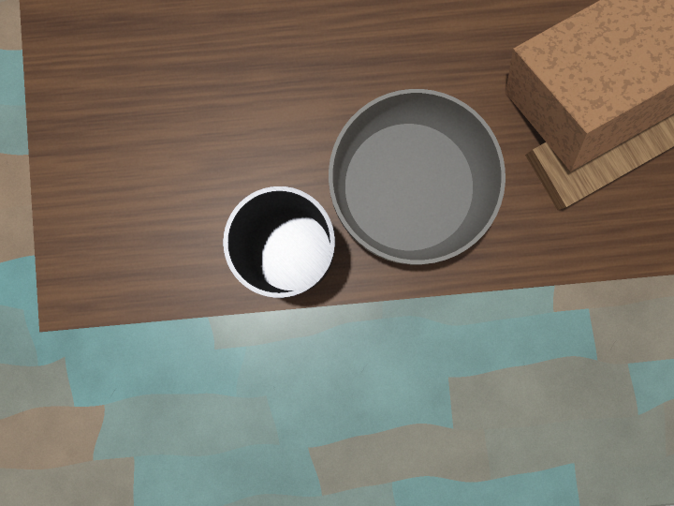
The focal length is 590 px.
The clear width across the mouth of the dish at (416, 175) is 100 millimetres.
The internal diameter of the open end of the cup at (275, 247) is 53 millimetres.
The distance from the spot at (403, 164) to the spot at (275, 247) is 100 millimetres.
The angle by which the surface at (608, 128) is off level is 70°.
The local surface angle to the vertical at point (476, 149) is 16°.
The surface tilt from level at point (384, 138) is 0°.
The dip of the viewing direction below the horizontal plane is 87°.
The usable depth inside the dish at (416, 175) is 38 millimetres.
